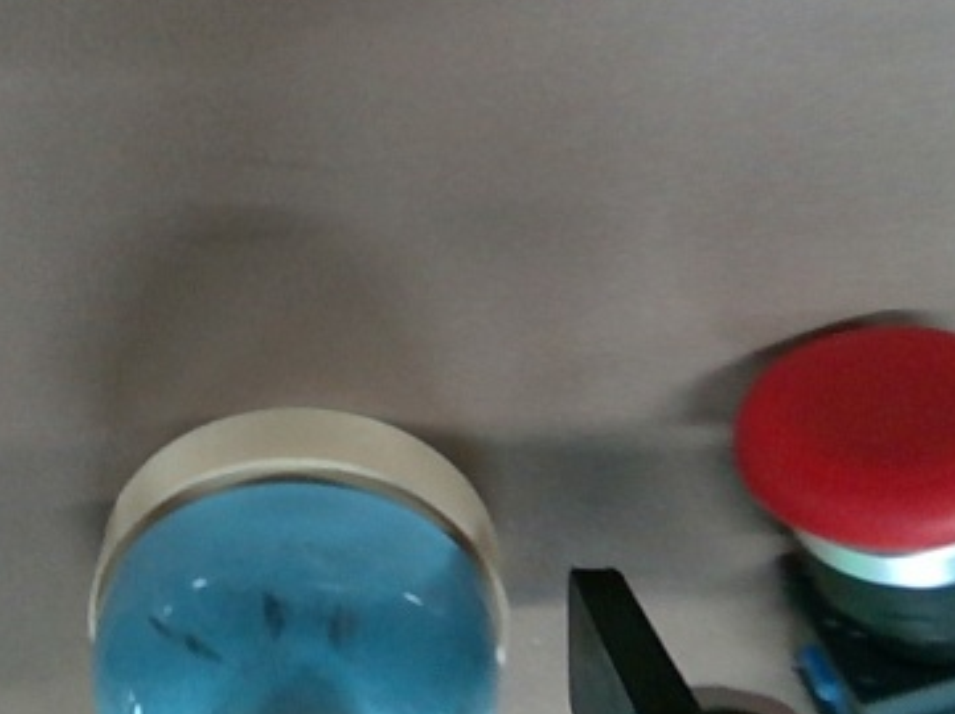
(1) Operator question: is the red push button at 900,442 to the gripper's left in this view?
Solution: No
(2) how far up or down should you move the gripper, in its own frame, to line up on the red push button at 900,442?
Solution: 1.4 inches up.
